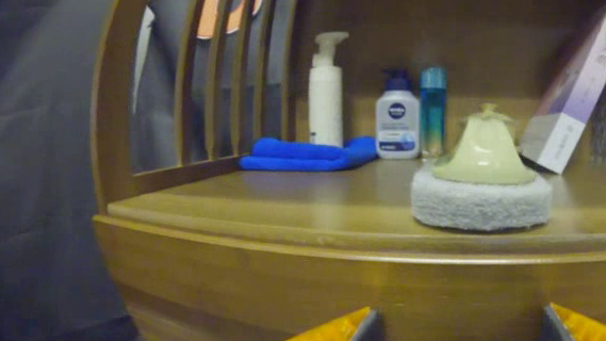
### Please estimate how far the folded blue cloth @ (307, 156) lies from the small white bottle @ (397, 115).
A: 2 cm
B: 7 cm
C: 3 cm
D: 15 cm
D

### How far back from the lens is the folded blue cloth @ (307, 156)?
A: 39 cm
B: 21 cm
A

### How far is pixel (484, 84) from where the picture was taken?
A: 42 cm
B: 87 cm
A

### Which one is more in the foreground, the white pump bottle @ (326, 91) or pixel (197, 231)?
A: pixel (197, 231)
B: the white pump bottle @ (326, 91)
A

### Length of the straight line joining the white pump bottle @ (326, 91) and pixel (196, 246)?
A: 32 cm
B: 11 cm
C: 53 cm
D: 19 cm
A

### At what distance from the camera does the small white bottle @ (397, 115) appear?
A: 45 cm
B: 22 cm
A

### Find the depth of pixel (196, 246).
A: 9 cm
B: 19 cm
B

